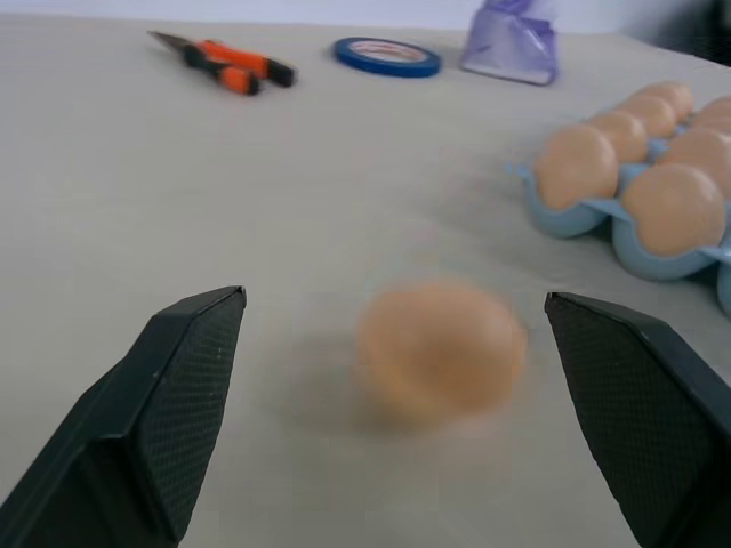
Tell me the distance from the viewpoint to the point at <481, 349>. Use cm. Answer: Depth: 12.2 centimetres.
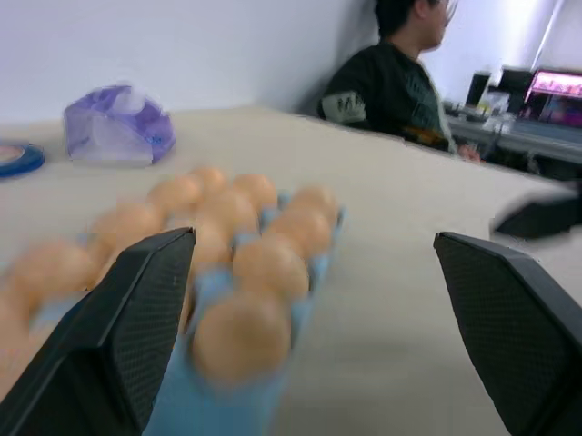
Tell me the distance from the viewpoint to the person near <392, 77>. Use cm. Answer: Depth: 95.3 centimetres.
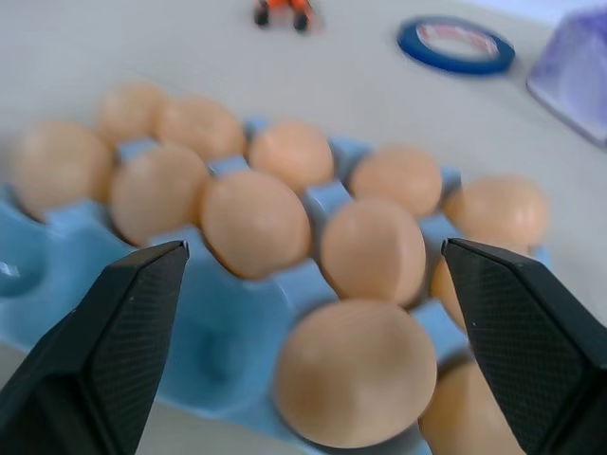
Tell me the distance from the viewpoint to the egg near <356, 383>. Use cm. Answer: Depth: 10.5 centimetres.
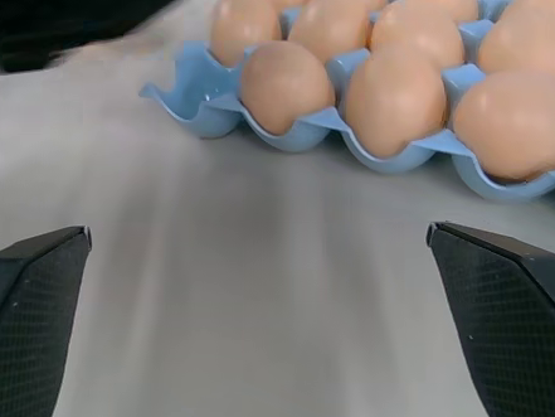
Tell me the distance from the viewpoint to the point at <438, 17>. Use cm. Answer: Depth: 24.9 centimetres.
